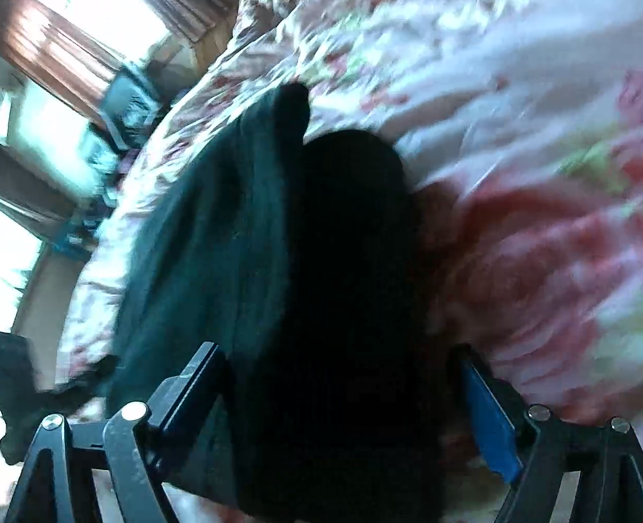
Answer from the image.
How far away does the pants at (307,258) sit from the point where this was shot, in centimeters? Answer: 11.6 centimeters.
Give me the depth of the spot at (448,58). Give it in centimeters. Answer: 18.5 centimeters.
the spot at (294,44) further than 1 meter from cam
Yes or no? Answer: No.
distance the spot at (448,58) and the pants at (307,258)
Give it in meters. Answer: 0.189 meters.
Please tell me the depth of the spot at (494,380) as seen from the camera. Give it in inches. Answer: 3.0 inches.
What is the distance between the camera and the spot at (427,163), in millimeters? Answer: 155 millimeters.
